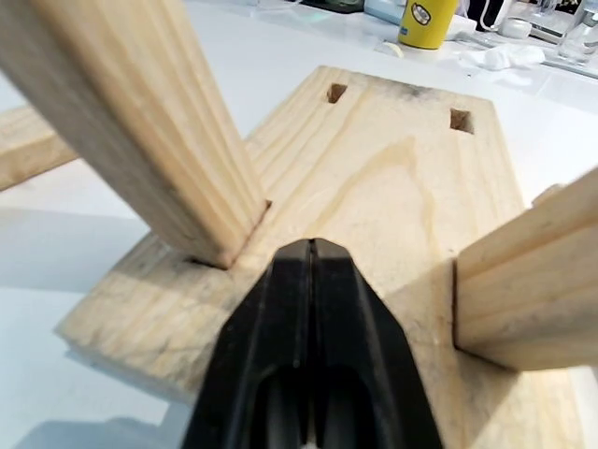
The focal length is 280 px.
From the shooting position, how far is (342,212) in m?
0.117

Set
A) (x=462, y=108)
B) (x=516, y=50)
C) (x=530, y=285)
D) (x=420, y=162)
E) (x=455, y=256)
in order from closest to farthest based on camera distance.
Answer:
(x=530, y=285) < (x=455, y=256) < (x=420, y=162) < (x=462, y=108) < (x=516, y=50)

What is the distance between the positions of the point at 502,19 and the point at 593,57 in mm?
183

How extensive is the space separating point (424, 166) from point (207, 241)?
0.112m

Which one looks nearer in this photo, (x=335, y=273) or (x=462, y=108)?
(x=335, y=273)

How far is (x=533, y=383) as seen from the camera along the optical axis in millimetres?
80

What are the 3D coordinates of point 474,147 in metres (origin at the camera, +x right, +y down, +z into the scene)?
(0.096, -0.051, 0.159)

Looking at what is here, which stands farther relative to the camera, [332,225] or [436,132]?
[436,132]

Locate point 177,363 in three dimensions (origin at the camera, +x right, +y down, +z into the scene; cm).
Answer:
(-3.3, 3.3, 7.5)

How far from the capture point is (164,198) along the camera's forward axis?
0.072 m

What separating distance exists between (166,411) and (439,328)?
3.47 inches

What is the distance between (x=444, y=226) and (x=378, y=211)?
27mm

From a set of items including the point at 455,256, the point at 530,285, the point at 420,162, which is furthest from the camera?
the point at 420,162

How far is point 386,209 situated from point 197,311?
3.27 inches

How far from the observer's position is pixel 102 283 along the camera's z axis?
87 millimetres

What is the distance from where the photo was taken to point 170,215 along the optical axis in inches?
3.10

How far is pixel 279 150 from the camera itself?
0.465 ft

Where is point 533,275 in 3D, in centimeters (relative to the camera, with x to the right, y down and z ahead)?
(5.6, 0.9, 6.9)

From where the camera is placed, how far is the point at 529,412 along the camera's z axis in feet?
0.246

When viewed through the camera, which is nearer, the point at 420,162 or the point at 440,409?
the point at 440,409

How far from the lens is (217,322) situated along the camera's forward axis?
0.083 metres

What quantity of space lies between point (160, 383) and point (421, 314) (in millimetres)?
78

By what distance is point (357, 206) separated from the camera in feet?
0.393
